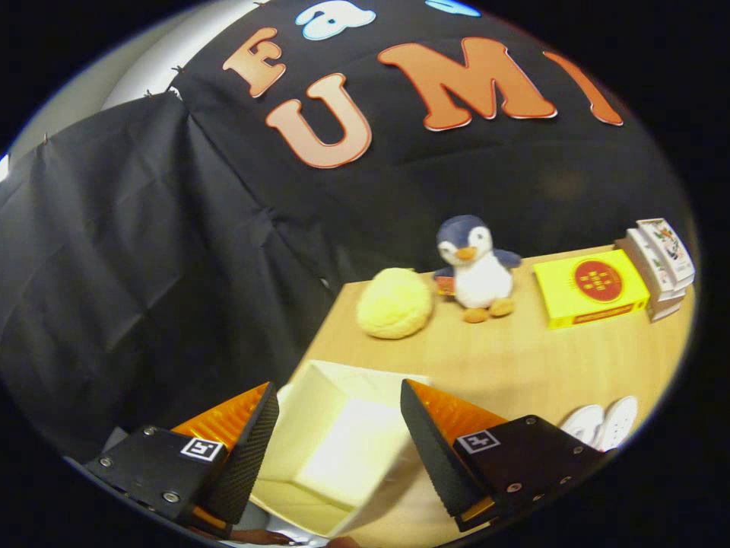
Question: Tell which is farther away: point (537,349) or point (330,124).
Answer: point (330,124)

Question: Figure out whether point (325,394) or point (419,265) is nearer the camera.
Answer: point (325,394)

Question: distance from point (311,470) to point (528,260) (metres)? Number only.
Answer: 0.681

